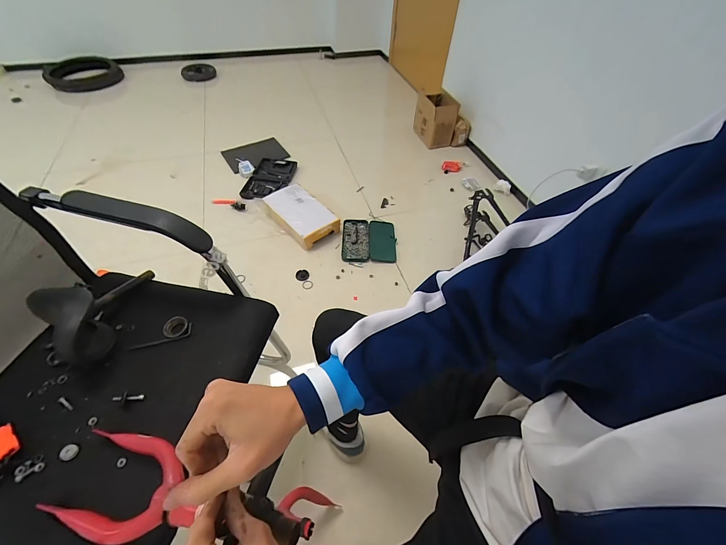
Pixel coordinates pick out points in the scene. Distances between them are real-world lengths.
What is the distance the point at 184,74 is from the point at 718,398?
116.31 inches

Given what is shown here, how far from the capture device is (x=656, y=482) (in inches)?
7.90

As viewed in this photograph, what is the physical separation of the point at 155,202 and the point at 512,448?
180.7cm

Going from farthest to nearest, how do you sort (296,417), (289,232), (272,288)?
(289,232) > (272,288) > (296,417)

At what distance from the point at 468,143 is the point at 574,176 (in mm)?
872

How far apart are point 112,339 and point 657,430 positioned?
793 millimetres

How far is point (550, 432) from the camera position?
1.066 feet

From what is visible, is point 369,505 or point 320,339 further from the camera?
point 369,505

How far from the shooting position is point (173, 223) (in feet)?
1.829

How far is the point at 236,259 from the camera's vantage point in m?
1.317

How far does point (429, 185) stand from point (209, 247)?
1.349 metres

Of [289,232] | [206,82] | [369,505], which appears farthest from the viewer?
[206,82]

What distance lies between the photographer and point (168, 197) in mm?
1596

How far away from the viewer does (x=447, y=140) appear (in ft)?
6.210

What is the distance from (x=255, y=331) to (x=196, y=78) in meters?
2.451

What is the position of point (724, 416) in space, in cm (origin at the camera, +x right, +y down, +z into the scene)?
(19.1, 7.6, 16.4)

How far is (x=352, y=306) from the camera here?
4.147 feet

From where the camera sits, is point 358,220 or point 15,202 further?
point 358,220

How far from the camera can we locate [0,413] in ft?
1.727

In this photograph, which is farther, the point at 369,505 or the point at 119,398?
the point at 369,505

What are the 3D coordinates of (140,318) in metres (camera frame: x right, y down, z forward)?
(-0.457, 0.094, 0.640)

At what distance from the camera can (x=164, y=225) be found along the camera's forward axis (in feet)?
1.801

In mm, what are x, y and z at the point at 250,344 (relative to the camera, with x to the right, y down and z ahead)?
(-226, 144, 623)
